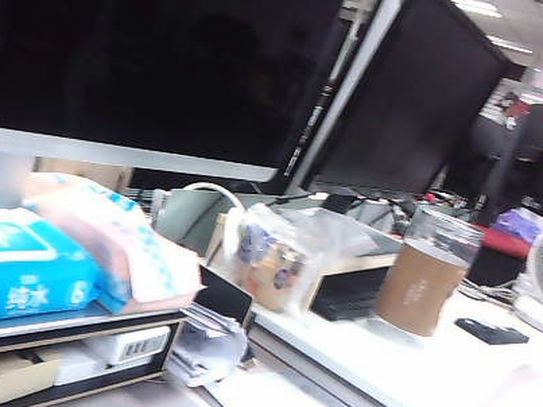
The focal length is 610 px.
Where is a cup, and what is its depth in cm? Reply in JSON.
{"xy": [441, 245], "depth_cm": 91.7}
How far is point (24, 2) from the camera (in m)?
0.422
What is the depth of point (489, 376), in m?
0.933
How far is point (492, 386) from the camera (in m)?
0.898
